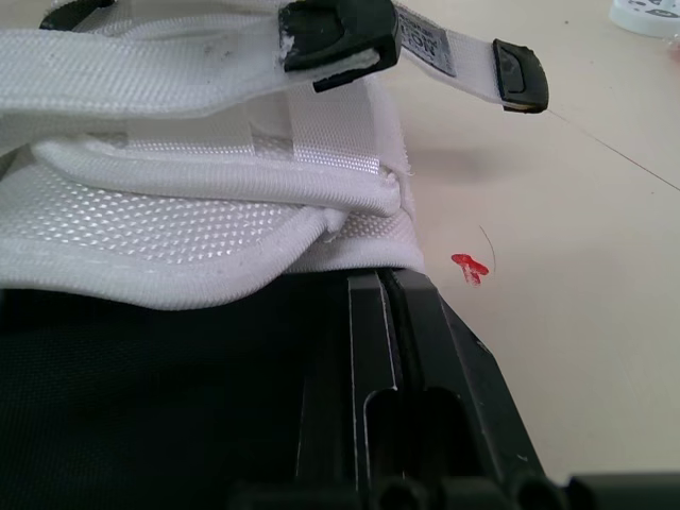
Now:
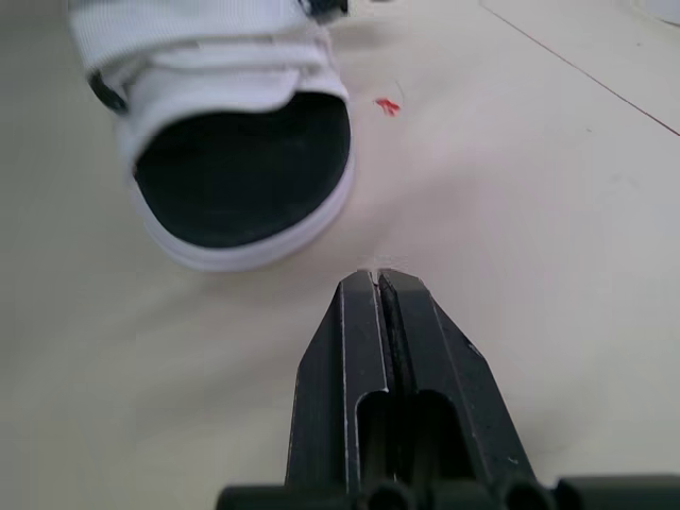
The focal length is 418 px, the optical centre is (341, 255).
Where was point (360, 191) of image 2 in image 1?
hidden
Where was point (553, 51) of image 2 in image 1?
out of view
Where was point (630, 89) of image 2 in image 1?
out of view
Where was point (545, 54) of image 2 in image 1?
out of view
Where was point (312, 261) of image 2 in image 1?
out of view
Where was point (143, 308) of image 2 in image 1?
out of view
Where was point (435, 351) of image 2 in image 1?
on the gripper
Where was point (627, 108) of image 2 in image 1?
out of view
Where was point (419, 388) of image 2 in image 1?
on the gripper
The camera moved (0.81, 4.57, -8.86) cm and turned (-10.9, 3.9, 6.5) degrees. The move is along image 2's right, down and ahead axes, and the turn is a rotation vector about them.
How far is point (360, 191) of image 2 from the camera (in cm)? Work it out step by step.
In image 1: hidden, so can't triangulate
Depth by eye ≈ 18.3 cm
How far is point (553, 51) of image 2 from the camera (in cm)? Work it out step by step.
In image 1: out of view, so can't triangulate
Depth by eye ≈ 25.8 cm
